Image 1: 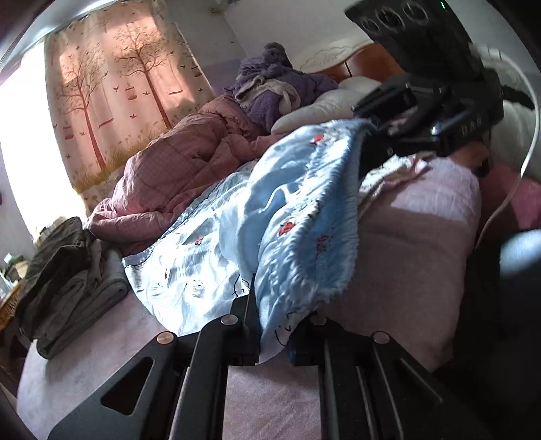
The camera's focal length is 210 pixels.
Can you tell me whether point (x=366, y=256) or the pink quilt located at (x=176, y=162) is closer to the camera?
point (x=366, y=256)
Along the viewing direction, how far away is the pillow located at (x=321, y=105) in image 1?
about 0.566 m
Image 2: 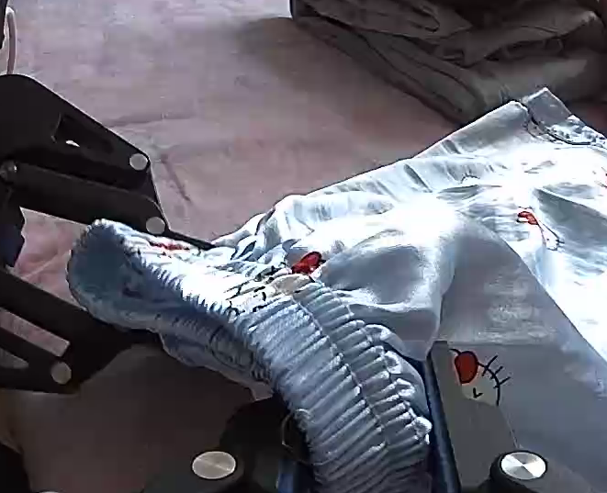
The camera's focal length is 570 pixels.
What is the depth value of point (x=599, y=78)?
about 0.515 m
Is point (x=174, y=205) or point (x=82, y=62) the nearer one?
point (x=174, y=205)
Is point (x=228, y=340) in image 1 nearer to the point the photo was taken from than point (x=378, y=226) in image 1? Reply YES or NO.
YES
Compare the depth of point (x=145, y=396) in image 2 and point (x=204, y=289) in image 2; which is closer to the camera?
point (x=204, y=289) in image 2
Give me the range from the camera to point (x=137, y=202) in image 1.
about 0.449 m
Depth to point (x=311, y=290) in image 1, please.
about 0.071 m
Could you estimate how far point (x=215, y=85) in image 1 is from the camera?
about 1.347 m
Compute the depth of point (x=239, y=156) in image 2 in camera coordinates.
about 0.349 m
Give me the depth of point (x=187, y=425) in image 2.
about 0.195 m
